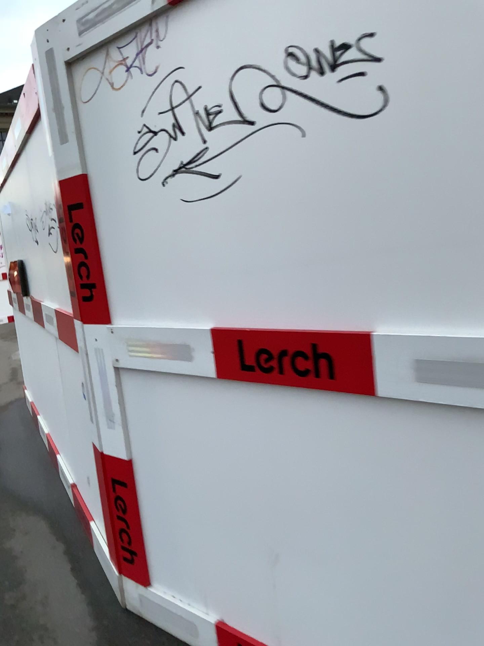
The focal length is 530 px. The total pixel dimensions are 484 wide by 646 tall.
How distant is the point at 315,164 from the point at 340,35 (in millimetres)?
263

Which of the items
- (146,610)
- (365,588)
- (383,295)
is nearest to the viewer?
(383,295)

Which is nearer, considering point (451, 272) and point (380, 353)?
point (451, 272)

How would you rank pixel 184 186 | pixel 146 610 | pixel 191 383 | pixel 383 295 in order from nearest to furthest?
pixel 383 295, pixel 184 186, pixel 191 383, pixel 146 610

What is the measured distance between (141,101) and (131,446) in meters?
1.15

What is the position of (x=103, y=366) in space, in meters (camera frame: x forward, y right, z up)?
(1.91, -0.49, -0.18)

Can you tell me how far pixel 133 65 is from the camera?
1.55 m

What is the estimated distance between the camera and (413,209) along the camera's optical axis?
42.8 inches

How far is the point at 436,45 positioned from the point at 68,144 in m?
1.26

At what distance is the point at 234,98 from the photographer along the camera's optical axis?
1328 mm

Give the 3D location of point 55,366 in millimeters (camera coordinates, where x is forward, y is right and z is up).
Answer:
(2844, -986, -265)

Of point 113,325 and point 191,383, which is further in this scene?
point 113,325

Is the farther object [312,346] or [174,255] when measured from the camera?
[174,255]

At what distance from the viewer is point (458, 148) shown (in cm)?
101

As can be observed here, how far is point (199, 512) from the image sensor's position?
5.68 ft

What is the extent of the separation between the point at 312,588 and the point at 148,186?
123cm

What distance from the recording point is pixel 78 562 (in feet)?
8.13

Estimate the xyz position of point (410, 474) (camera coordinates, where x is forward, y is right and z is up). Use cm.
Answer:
(122, 39, -36)

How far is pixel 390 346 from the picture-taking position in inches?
45.4

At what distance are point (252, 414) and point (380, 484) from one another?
397mm

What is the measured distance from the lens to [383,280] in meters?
1.16

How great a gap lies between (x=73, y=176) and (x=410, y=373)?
1.34 metres

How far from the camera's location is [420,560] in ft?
4.05
